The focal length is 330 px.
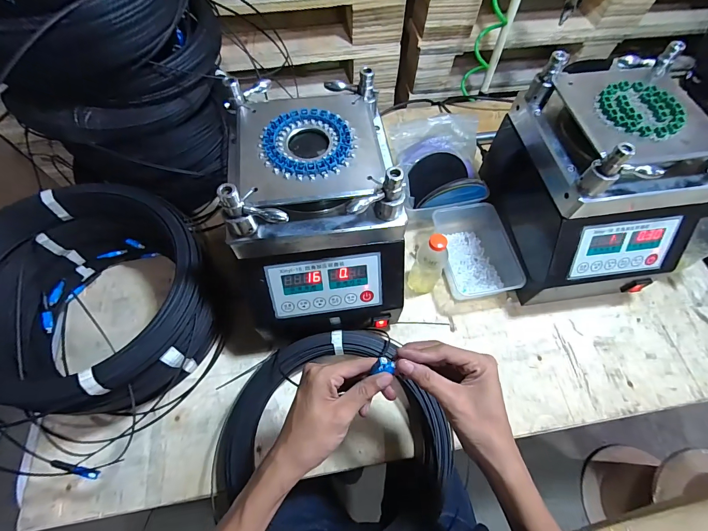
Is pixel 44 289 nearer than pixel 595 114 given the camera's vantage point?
No

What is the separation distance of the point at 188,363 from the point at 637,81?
77.7 centimetres

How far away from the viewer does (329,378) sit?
0.33 metres

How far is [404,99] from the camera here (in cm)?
96.1

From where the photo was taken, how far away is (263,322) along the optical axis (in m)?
0.55

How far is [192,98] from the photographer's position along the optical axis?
0.55 meters

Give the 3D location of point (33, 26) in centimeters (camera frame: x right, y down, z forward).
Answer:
(-36.2, -27.0, 37.4)

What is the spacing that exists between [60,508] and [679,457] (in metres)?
1.39

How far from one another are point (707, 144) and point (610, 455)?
1204 millimetres

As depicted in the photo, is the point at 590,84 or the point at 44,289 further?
the point at 44,289

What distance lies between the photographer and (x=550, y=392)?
0.54m

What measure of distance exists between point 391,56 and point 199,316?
2.570ft

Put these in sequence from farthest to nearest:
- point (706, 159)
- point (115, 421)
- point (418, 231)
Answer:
point (418, 231)
point (115, 421)
point (706, 159)

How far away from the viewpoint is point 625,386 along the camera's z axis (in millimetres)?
544

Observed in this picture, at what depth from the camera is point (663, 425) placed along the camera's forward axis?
122.7 cm

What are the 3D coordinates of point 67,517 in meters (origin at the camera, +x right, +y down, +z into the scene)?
(-0.389, 0.342, 0.449)

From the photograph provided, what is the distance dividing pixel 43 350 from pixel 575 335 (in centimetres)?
88.0

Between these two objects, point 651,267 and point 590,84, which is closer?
point 590,84

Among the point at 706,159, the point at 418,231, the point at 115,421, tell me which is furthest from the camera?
the point at 418,231

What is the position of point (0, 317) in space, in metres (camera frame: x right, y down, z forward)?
(-0.492, 0.072, 0.460)

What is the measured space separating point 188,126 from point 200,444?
0.51 meters

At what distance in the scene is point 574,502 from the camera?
1.13 meters

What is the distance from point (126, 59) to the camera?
0.46 m
